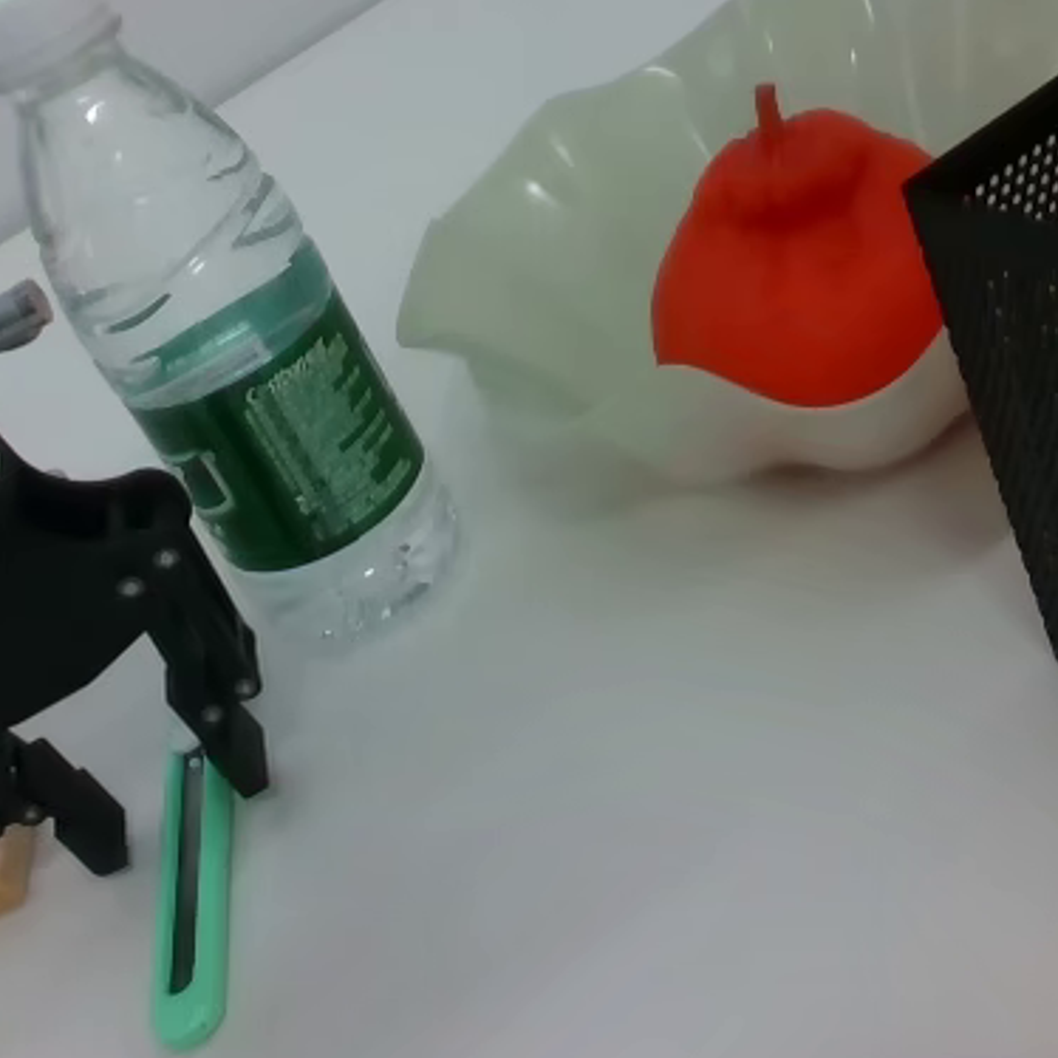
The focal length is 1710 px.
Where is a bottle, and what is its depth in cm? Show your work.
Pixel: (233, 369)
Edge pixels: (94, 363), (301, 229)
Apparent span = sqrt((301 - 94)^2 + (363 - 229)^2) = 247 px
Physical span ≈ 5.7 cm
Depth = focal length * physical span / apparent span = 1710 * 5.7 / 247 = 39.5 cm
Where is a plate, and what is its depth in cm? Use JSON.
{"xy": [536, 301], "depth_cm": 48.4}
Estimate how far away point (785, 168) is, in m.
0.40
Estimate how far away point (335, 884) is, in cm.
37.1
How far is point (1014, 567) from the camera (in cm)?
36.1
